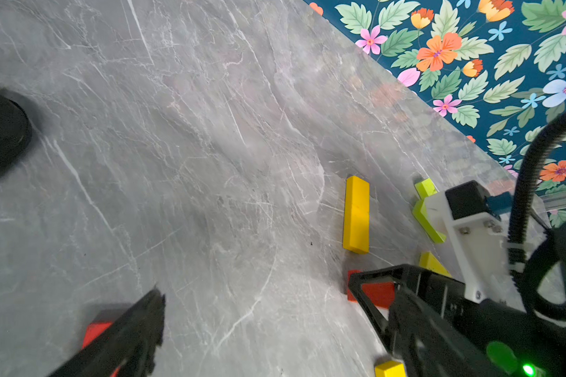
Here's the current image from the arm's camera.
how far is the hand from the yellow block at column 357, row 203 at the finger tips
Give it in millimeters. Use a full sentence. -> From the fingertips, the distance to the yellow block at column 357, row 203 comes to 226 mm.
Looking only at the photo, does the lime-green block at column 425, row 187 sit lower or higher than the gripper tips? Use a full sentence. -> In the photo, the lime-green block at column 425, row 187 appears higher than the gripper tips.
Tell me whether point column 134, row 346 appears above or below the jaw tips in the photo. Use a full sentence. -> In the photo, point column 134, row 346 is below the jaw tips.
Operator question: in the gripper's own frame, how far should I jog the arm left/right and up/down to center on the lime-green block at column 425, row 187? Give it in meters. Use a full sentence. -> Aligning the claw with the lime-green block at column 425, row 187 in the gripper's frame takes 0.229 m to the right and 0.112 m down.
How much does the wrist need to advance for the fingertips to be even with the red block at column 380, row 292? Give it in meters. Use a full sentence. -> The gripper's remaining advance to be level with the red block at column 380, row 292 is 0.085 m.
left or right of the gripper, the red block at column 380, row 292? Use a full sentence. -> In this image, the red block at column 380, row 292 sits on the gripper's right.
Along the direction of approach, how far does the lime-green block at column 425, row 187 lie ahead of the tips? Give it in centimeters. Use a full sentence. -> Moving straight along its axis, the tool tip reaches the level of the lime-green block at column 425, row 187 after 26.7 cm.
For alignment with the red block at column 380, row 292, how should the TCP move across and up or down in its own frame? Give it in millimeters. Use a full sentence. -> The sideways and vertical offset from the gripper's axis to the red block at column 380, row 292 is 90 mm to the right and 108 mm down.
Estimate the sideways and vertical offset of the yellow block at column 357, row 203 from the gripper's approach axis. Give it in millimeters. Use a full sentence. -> The alignment correction needed for the yellow block at column 357, row 203 in the end effector's frame is 93 mm to the right and 86 mm down.
